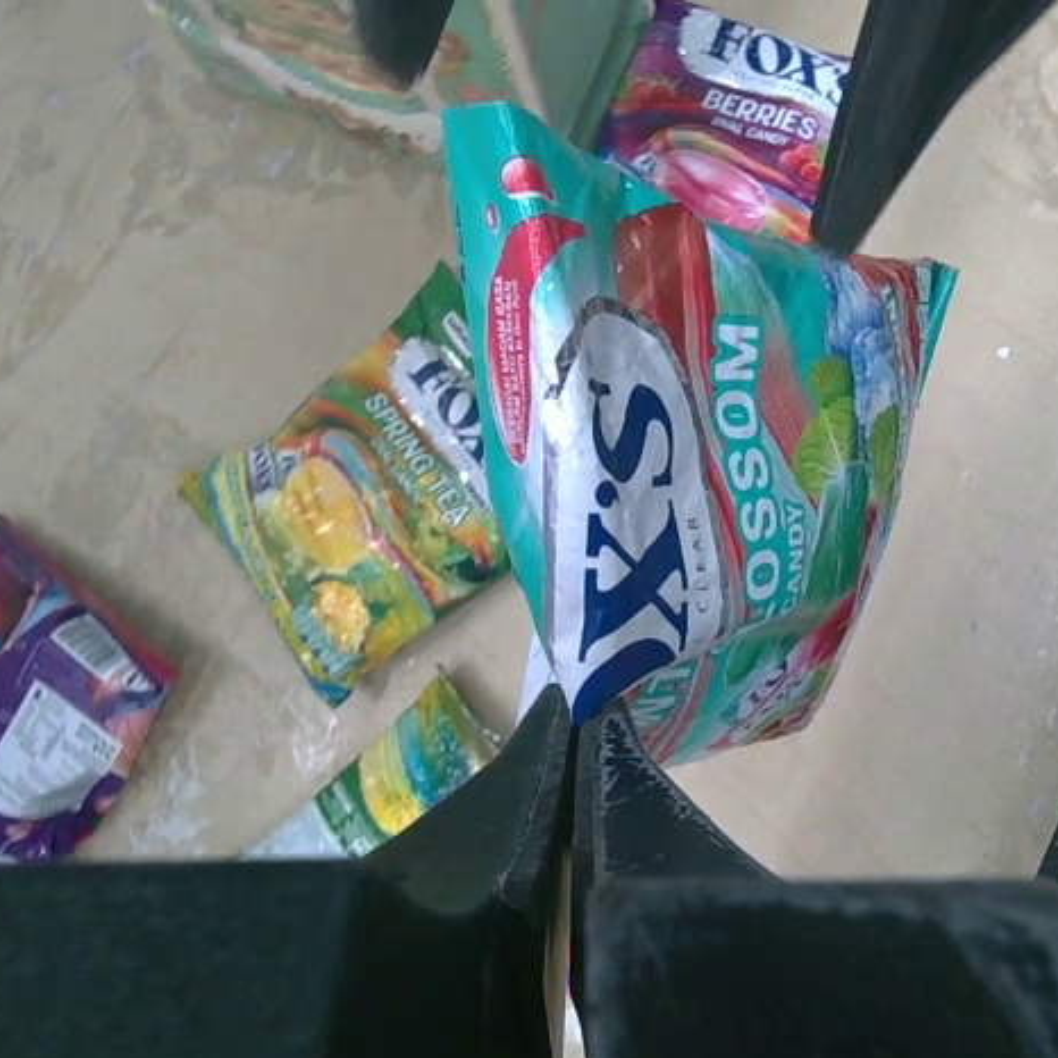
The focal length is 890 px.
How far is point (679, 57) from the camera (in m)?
0.396
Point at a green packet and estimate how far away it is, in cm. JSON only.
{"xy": [355, 516], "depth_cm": 37.9}
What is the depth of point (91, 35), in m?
0.460
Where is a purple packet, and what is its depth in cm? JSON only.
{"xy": [26, 693], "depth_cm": 38.5}
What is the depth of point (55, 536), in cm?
42.7
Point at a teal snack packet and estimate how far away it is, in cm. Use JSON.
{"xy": [698, 387], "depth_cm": 13.5}
